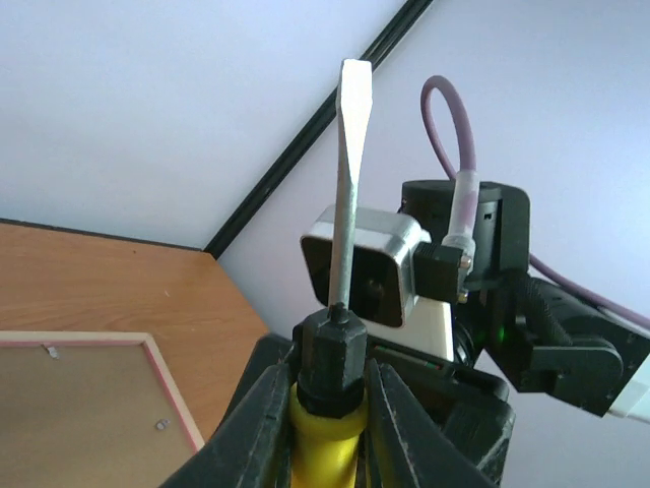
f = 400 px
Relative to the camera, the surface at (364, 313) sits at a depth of 0.167 metres.
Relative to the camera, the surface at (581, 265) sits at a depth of 0.623 metres.
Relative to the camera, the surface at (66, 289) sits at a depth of 0.515 metres.
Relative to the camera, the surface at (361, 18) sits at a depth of 0.740 metres.
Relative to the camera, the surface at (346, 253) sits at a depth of 0.089 metres.
